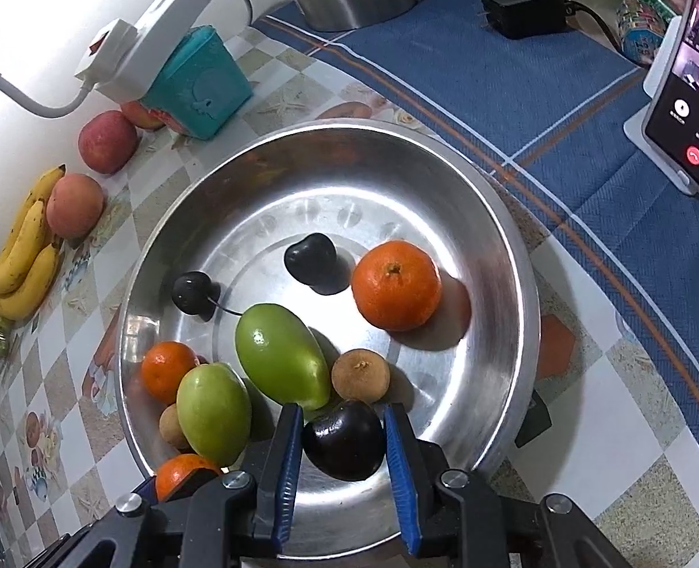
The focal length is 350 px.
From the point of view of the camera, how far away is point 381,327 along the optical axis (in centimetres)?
15.0

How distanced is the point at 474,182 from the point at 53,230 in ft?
1.286

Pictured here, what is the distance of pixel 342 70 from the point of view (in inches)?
9.88

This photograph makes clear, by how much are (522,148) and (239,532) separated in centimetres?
21.8

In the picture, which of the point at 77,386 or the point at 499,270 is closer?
the point at 499,270

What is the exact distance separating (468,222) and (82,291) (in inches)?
13.08

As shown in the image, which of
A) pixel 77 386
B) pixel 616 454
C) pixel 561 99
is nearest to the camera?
pixel 616 454

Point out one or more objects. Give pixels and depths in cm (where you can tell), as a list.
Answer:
- green fruit (281, 354): 14.5 cm
- stand (668, 154)
- steel bowl (508, 250): 12.9 cm
- dark plum (344, 440): 10.1 cm

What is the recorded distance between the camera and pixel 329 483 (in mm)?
148

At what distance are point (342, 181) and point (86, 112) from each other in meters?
0.376

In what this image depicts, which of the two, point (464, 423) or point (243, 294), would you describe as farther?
point (243, 294)

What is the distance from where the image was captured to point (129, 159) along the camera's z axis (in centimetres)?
32.7

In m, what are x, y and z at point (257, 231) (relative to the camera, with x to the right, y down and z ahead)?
(-0.057, -0.033, 0.213)

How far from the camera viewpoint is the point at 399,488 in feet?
0.258

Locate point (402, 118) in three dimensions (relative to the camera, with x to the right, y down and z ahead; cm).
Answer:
(3.4, -10.8, 21.0)

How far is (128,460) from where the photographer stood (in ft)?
0.626

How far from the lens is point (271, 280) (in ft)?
0.653

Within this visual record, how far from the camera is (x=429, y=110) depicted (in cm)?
20.8
